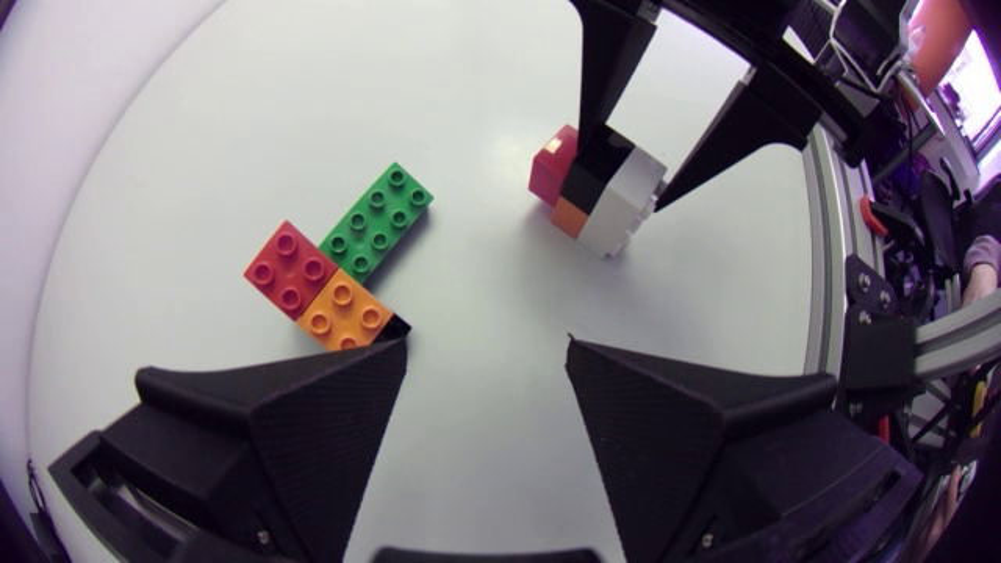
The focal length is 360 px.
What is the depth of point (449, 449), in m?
0.17
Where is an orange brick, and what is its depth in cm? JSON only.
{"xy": [346, 318], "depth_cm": 14.1}
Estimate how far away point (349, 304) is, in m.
0.14
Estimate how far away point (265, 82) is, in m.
0.27
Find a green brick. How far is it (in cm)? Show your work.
Location: (369, 229)
Edges: (355, 203), (396, 240)
Apparent size = sqrt((396 - 355)^2 + (240 - 203)^2) = 55 px
Physical size: about 3.0 cm
Depth = focal length * physical size / apparent size = 360 * 3.0 / 55 = 19.6 cm
